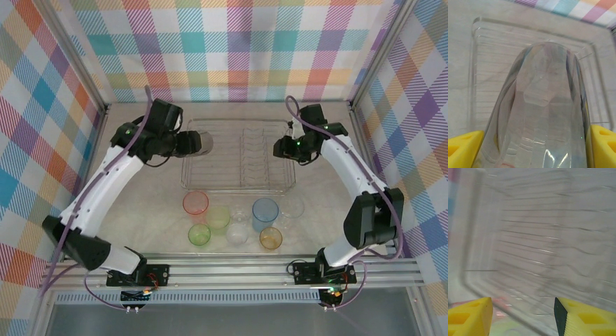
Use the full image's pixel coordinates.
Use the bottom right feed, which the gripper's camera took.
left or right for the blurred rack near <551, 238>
right
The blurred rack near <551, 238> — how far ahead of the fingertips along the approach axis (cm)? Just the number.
24.4
